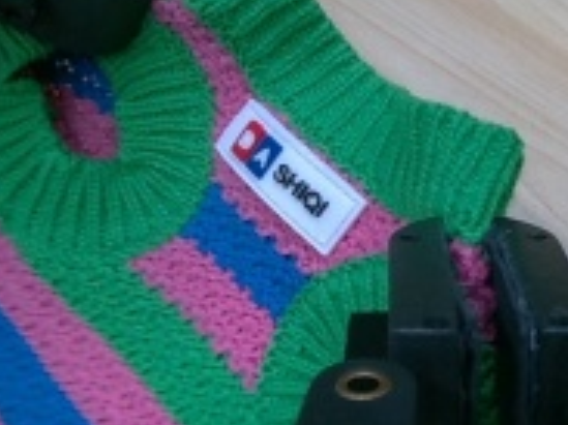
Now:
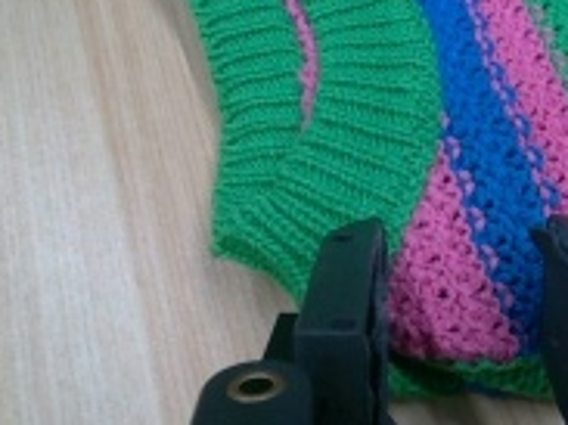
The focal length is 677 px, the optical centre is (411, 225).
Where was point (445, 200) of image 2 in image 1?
out of view
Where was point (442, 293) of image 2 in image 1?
out of view
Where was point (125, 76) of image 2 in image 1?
out of view
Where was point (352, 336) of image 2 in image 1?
on the gripper
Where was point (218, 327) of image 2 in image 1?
out of view
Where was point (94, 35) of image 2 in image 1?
out of view
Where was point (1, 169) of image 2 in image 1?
out of view
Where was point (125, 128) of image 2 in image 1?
out of view
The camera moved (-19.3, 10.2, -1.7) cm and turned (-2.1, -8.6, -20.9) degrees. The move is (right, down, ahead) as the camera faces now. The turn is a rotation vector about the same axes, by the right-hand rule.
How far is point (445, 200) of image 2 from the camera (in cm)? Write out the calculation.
Match in image 1: out of view, so can't triangulate
Depth by eye: about 10.2 cm
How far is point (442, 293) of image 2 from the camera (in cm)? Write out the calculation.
Match in image 1: out of view, so can't triangulate
Depth by eye: about 9.5 cm
